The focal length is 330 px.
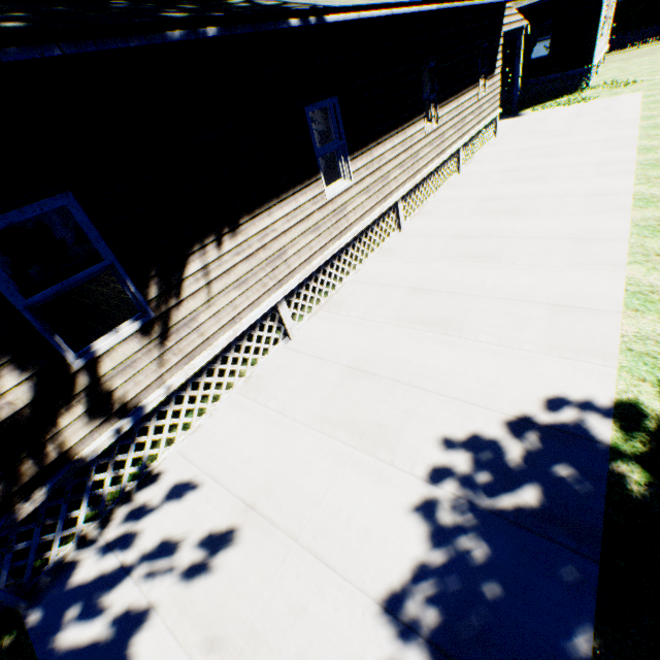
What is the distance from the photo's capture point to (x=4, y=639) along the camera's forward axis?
3.52 m

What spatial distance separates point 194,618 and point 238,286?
13.4ft

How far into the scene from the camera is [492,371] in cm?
472

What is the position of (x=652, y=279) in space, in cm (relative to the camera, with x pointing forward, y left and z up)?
(540, -528, 82)

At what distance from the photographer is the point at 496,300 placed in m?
5.95

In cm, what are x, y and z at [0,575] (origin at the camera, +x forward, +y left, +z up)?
(359, 358, -267)

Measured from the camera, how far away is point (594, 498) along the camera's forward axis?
10.6 feet

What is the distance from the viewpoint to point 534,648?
8.36 ft

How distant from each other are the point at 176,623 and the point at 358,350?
13.5 ft

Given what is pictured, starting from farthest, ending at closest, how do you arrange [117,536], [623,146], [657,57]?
[657,57]
[623,146]
[117,536]

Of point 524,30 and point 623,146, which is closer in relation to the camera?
point 623,146

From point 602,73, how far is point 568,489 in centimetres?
2990

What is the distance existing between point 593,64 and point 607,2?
11.6 feet

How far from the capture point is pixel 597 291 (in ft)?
18.0

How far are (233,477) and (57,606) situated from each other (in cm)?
218

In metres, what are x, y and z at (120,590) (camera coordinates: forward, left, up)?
(3.62, 2.31, -2.86)

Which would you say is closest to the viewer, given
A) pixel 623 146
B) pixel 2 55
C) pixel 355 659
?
pixel 2 55

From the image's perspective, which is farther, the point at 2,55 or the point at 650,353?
the point at 650,353

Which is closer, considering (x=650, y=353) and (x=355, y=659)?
(x=355, y=659)

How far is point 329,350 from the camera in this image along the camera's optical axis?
6.01 meters

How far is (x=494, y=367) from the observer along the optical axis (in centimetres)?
477

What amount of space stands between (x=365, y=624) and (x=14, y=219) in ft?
16.0

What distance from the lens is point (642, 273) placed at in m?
5.57
